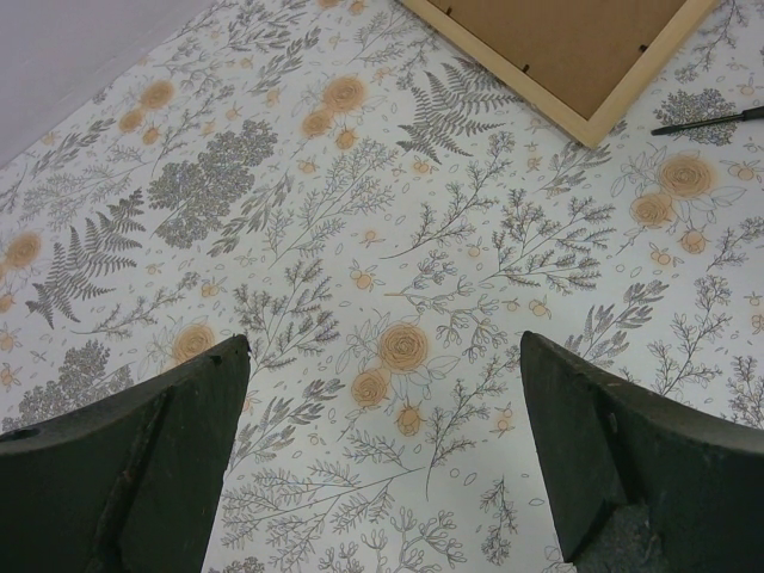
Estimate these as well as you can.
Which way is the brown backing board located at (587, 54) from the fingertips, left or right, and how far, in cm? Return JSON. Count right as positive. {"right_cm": 18.1}
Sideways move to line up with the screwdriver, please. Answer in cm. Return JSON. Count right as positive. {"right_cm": 23.6}
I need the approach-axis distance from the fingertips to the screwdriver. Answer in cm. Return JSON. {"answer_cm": 26.3}
